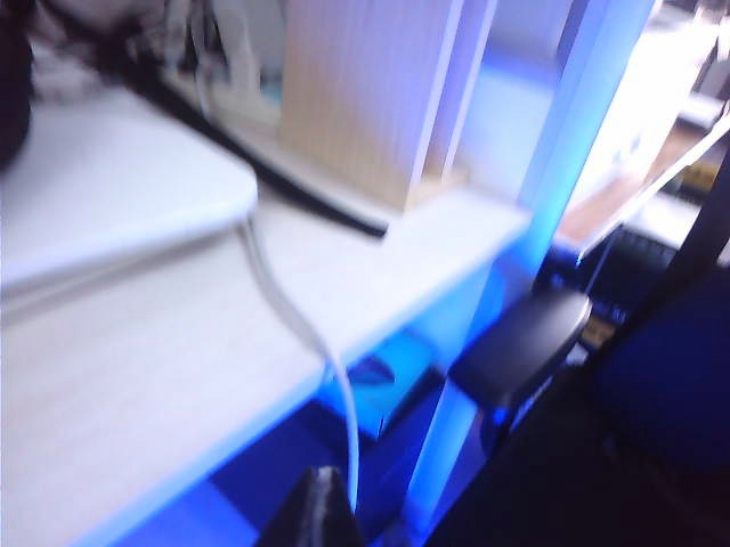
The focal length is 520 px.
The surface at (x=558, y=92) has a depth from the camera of 20.2 inches.
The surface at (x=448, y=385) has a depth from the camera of 30.4 inches.
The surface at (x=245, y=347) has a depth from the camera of 13.8 inches.
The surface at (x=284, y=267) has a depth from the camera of 16.8 inches.
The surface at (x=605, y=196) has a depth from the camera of 29.9 inches.
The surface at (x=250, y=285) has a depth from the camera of 15.8 inches.
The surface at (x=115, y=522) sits 10.0 inches from the camera.
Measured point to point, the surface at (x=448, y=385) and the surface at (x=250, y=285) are 17.9 inches apart.
